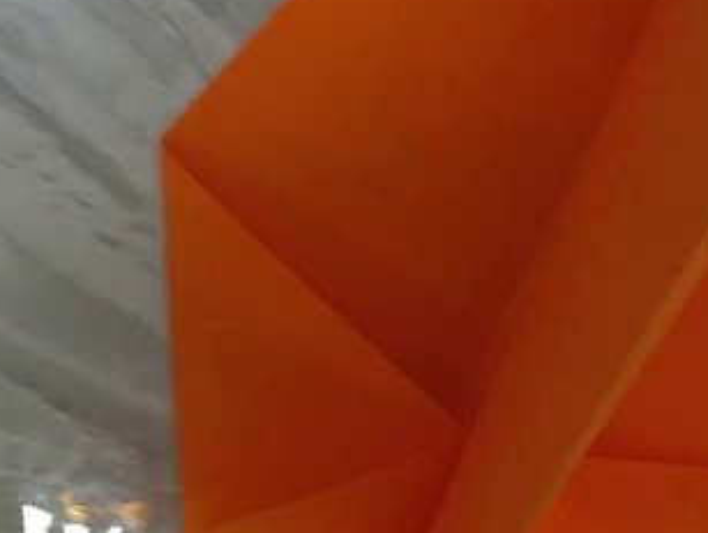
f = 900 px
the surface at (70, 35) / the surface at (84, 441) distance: 48 millimetres
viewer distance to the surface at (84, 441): 108 millimetres
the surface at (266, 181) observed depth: 107 millimetres
